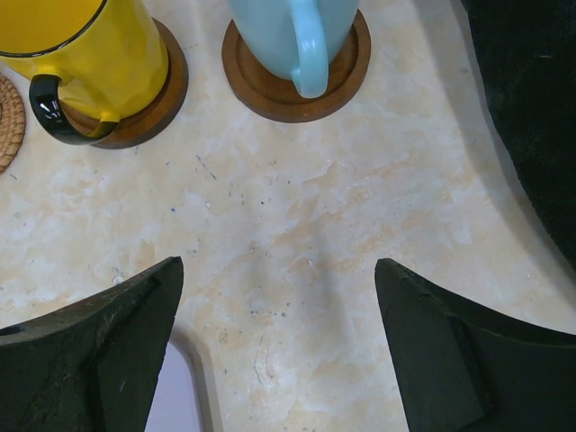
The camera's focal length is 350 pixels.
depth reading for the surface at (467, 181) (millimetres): 243
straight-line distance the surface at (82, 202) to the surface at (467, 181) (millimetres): 279
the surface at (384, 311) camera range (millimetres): 137
